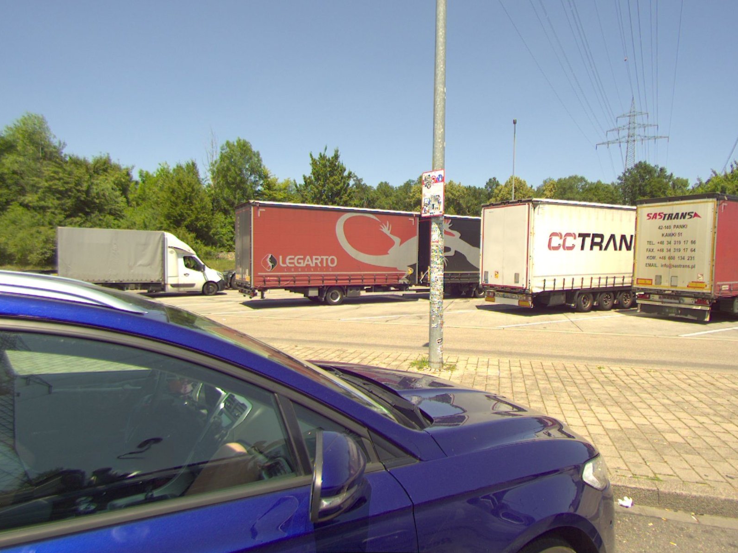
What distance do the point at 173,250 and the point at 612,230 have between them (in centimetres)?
2005

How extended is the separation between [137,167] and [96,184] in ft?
18.6

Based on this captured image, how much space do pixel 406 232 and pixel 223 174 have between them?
28.0 meters

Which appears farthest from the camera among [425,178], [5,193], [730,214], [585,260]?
[5,193]

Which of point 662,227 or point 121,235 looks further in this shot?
point 121,235

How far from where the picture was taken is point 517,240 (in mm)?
16065

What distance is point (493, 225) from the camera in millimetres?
17203

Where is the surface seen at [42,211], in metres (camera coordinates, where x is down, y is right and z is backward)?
(-5.01, -26.12, -36.83)

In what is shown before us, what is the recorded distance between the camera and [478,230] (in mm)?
17842

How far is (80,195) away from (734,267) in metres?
41.3

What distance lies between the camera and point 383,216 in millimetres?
20201

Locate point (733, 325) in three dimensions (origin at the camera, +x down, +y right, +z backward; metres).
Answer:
(1.41, 10.91, -13.39)

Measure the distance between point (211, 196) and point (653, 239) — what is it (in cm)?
3937

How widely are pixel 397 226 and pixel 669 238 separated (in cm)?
1037

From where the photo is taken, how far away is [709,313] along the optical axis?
53.4 feet

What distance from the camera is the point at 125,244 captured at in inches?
851

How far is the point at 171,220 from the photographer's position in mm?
37082

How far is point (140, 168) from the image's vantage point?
44.7 meters

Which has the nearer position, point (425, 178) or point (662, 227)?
point (425, 178)

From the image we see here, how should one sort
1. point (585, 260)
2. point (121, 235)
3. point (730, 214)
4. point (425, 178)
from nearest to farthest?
point (425, 178) → point (730, 214) → point (585, 260) → point (121, 235)

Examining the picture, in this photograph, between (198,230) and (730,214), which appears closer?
(730,214)

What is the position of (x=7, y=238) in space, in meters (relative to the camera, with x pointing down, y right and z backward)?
(-2.24, -22.49, -28.64)

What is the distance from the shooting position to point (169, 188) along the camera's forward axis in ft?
123
